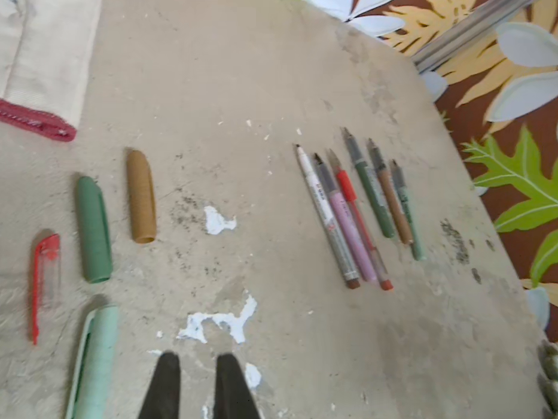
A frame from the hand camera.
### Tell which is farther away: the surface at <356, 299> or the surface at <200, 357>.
The surface at <356, 299>

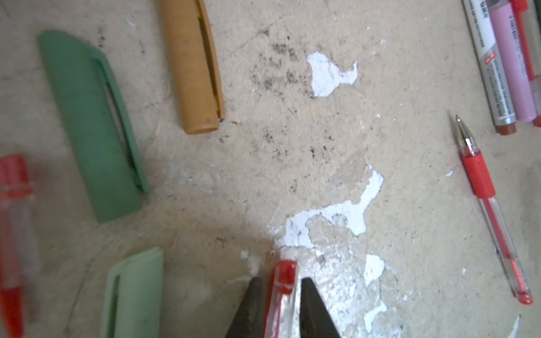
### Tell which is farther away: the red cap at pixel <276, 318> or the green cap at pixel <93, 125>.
The red cap

